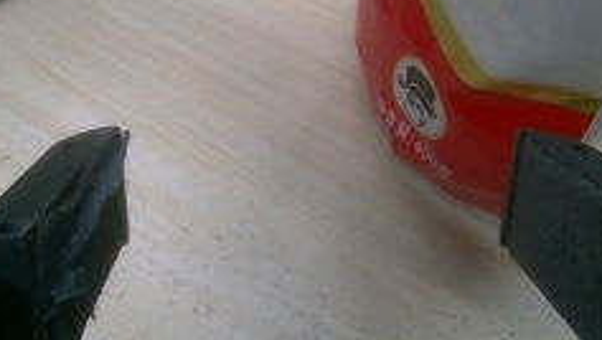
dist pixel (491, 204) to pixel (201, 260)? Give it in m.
roughly 0.084 meters
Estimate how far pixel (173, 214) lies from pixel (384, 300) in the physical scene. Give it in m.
I'd say 0.066 meters.
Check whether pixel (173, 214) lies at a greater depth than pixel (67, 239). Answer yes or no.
yes
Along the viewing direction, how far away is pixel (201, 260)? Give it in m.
The camera is 0.160 meters from pixel (201, 260).
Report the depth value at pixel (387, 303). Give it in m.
I'd estimate 0.156 meters.
